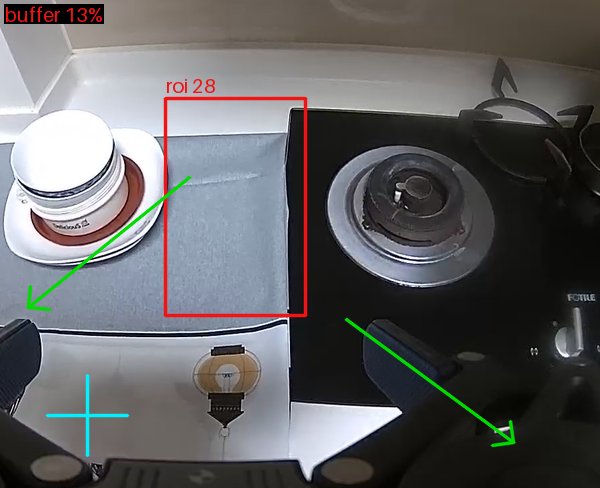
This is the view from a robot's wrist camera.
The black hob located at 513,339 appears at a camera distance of 50.1 centimetres.
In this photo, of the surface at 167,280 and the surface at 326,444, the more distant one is the surface at 167,280.
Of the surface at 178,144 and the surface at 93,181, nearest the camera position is the surface at 93,181.
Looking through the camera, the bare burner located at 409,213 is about 54.8 centimetres away.
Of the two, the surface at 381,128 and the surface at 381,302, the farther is the surface at 381,128.
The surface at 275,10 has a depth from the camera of 66.2 centimetres.
